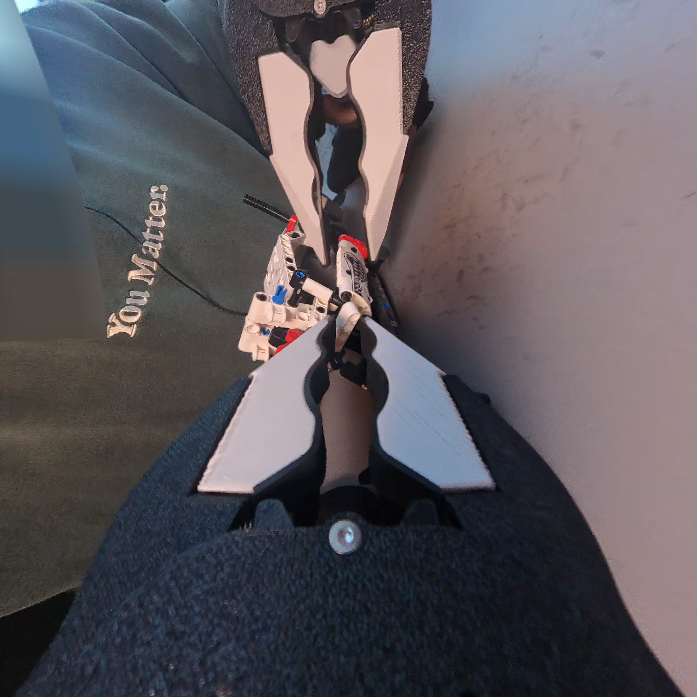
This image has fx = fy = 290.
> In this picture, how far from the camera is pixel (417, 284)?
~19.4 centimetres
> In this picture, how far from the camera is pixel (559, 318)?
~10.9 centimetres
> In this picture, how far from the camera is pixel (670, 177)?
~8.8 centimetres
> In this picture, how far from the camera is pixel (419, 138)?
~23.2 centimetres
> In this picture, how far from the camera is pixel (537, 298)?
~11.8 centimetres
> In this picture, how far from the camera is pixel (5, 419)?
~16.3 centimetres
